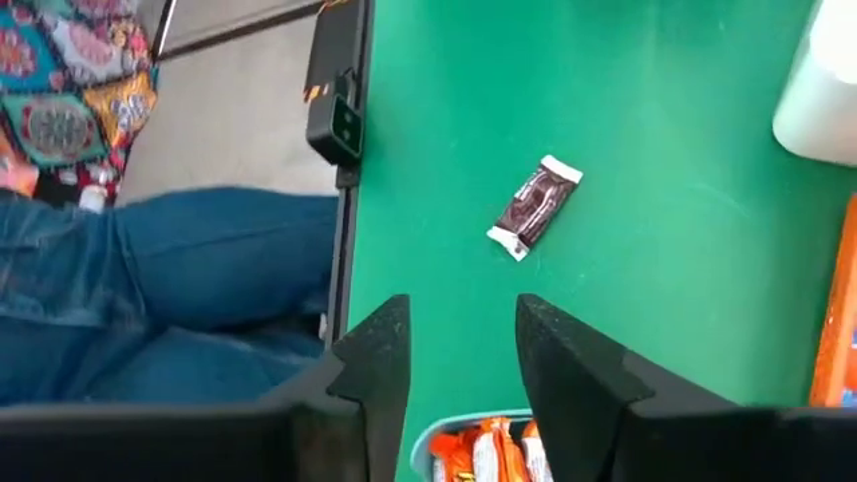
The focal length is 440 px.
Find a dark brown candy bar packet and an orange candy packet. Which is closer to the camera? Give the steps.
Dark brown candy bar packet: at (516, 232), depth ≈ 31.0 cm
Orange candy packet: at (498, 457), depth ≈ 21.7 cm
Compare the depths: 21.7 < 31.0
Answer: orange candy packet
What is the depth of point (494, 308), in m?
0.308
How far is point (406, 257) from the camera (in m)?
0.347
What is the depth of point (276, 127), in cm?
173.7
